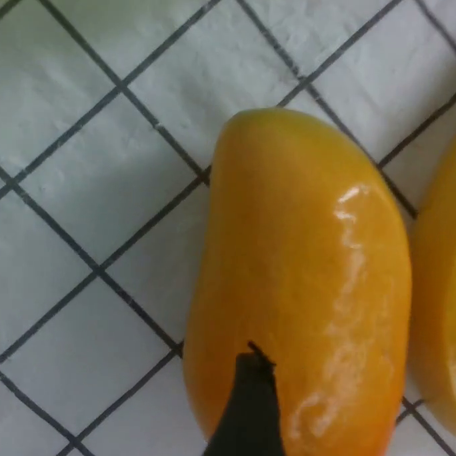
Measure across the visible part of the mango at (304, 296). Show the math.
Physical span ≈ 6.1 cm
Endpoints: (197, 279), (409, 313)
Span in pixels = √((409 - 197)² + (313 - 279)²) = 215 px
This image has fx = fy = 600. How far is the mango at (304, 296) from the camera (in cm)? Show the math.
Depth = focal length × physical span / span in pixels = 600 × 6.1 / 215 = 17.0 cm
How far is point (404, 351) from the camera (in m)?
0.17
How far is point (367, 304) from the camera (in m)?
0.16
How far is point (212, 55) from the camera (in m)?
0.20
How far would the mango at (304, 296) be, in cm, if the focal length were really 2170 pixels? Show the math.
Depth = focal length × physical span / span in pixels = 2170 × 6.1 / 215 = 61.6 cm
